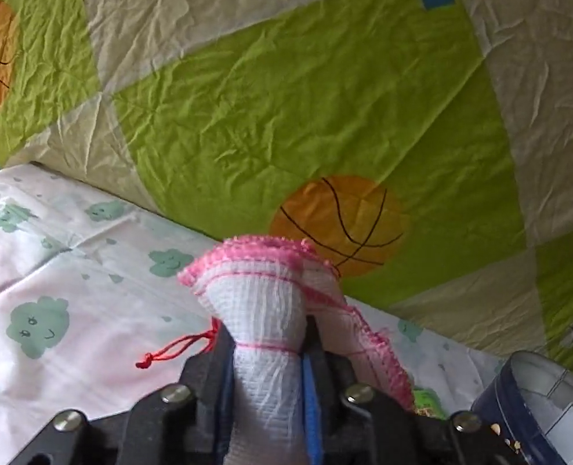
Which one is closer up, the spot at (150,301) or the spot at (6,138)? the spot at (150,301)
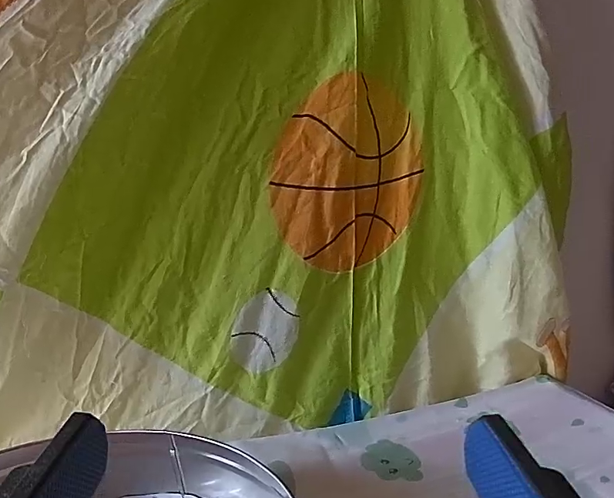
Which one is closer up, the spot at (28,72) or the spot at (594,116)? the spot at (28,72)
